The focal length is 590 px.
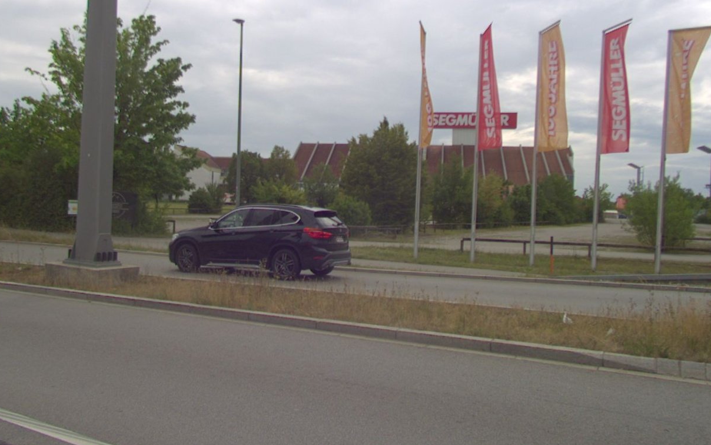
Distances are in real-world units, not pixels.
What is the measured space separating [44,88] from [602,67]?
2370 cm

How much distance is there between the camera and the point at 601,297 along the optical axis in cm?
1056

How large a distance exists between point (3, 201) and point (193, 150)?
953 centimetres

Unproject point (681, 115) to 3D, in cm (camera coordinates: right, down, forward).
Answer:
(1044, -336, 2004)

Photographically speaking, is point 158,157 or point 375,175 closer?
point 158,157

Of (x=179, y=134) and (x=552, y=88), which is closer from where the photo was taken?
(x=552, y=88)

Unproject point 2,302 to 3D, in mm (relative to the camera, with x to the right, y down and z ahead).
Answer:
(-5516, 1215, 8726)

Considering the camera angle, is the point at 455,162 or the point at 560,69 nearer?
the point at 560,69

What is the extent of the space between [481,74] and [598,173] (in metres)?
5.14

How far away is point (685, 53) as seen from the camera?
776 inches

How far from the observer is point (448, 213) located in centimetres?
6607

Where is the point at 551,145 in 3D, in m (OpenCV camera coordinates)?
(6.48, -2.49, 20.30)

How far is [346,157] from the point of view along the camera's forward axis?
153ft

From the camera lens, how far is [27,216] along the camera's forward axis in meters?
26.1

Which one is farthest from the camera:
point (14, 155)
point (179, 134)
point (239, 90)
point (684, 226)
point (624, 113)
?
point (684, 226)

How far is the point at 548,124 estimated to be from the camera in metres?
20.5

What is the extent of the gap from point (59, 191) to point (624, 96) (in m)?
22.5

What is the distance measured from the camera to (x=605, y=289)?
468 inches

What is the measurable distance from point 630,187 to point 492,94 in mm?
19145

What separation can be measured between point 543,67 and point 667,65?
3958 millimetres

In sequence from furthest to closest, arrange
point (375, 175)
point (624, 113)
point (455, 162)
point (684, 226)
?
point (455, 162) → point (375, 175) → point (684, 226) → point (624, 113)

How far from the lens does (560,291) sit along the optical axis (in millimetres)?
11462

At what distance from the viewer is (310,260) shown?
1202cm
